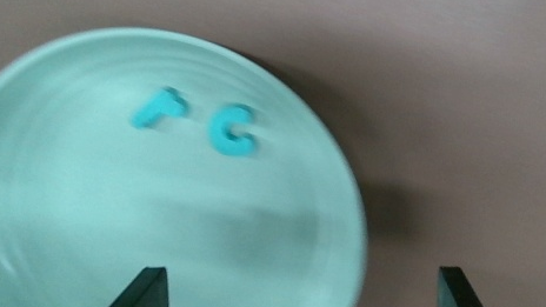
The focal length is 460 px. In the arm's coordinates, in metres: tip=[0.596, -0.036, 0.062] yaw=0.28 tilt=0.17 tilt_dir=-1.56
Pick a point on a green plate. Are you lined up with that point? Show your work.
Green plate: at (48, 205)
Going straight down, the gripper lands at: (317, 199)
Offset right in the picture ≈ -0.140 m
Offset up in the picture ≈ -0.005 m
Picture right, in the arm's axes = (cos(yaw), sin(yaw)) = (cos(0.28), sin(0.28)) = (0.961, 0.276)
Picture up, in the arm's axes = (-sin(yaw), cos(yaw)) = (-0.276, 0.961)
Move = offset right × picture right + offset up × picture up = -0.140 × (0.961, 0.276) + (-0.005) × (-0.276, 0.961) = (-0.133, -0.043) m
New position = tip + move = (0.596, -0.036) + (-0.133, -0.043) = (0.463, -0.079) m
Length of the move = √((-0.133)² + (-0.043)²) = 0.140 m
Lined up (within 0.02 m)? 0.140 ≥ 0.02, so no
